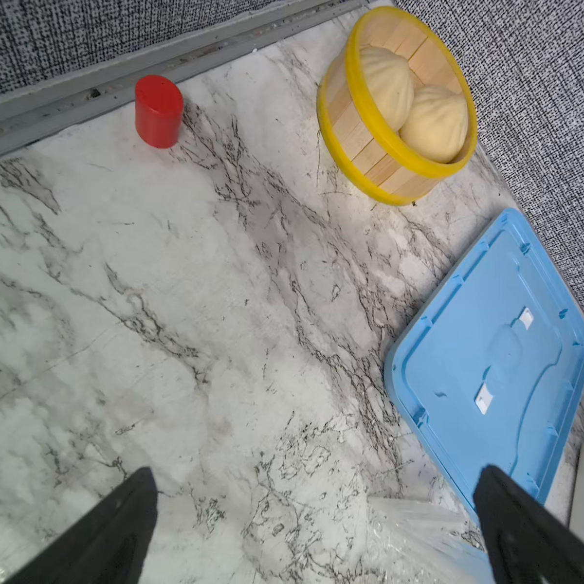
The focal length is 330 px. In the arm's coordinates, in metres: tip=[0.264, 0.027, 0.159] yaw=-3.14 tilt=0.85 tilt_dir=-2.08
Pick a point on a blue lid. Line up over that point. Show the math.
Blue lid: pixel (487, 361)
Where the gripper would land: (203, 429)
Gap right in the image ≈ 0.306 m
Gap up in the image ≈ 0.053 m
Image right, in the arm's axes = (cos(yaw), sin(yaw)) = (cos(-3.14), sin(-3.14)) = (-1.000, -0.002)
Image up, in the arm's axes = (-sin(yaw), cos(yaw)) = (0.002, -1.000)
Move = gap right × image right + gap up × image up = 0.306 × (-1.000, -0.002) + 0.053 × (0.002, -1.000) = (-0.306, -0.054) m
Goal = tip + move = (0.264, 0.027) + (-0.306, -0.054) = (-0.042, -0.027) m
Distance to move = √((-0.306)² + (-0.054)²) = 0.311 m
Lined up already (within 0.02 m)? 0.311 ≥ 0.02, so no
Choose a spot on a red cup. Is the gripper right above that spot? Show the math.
Red cup: pixel (160, 102)
Where the gripper would land: (203, 429)
Gap right in the image ≈ -0.052 m
Gap up in the image ≈ 0.199 m
Image right, in the arm's axes = (cos(yaw), sin(yaw)) = (cos(-3.14), sin(-3.14)) = (-1.000, -0.002)
Image up, in the arm's axes = (-sin(yaw), cos(yaw)) = (0.002, -1.000)
Move = gap right × image right + gap up × image up = -0.052 × (-1.000, -0.002) + 0.199 × (0.002, -1.000) = (0.052, -0.199) m
Goal = tip + move = (0.264, 0.027) + (0.052, -0.199) = (0.316, -0.172) m
Distance to move = √(0.052² + (-0.199)²) = 0.206 m
Lined up (within 0.02 m)? 0.206 ≥ 0.02, so no
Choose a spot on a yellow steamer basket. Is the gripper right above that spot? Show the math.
Yellow steamer basket: pixel (377, 161)
Where the gripper would land: (203, 429)
Gap right in the image ≈ 0.131 m
Gap up in the image ≈ 0.218 m
Image right, in the arm's axes = (cos(yaw), sin(yaw)) = (cos(-3.14), sin(-3.14)) = (-1.000, -0.002)
Image up, in the arm's axes = (-sin(yaw), cos(yaw)) = (0.002, -1.000)
Move = gap right × image right + gap up × image up = 0.131 × (-1.000, -0.002) + 0.218 × (0.002, -1.000) = (-0.131, -0.218) m
Goal = tip + move = (0.264, 0.027) + (-0.131, -0.218) = (0.133, -0.191) m
Distance to move = √((-0.131)² + (-0.218)²) = 0.254 m
Lined up (within 0.02 m)? 0.254 ≥ 0.02, so no
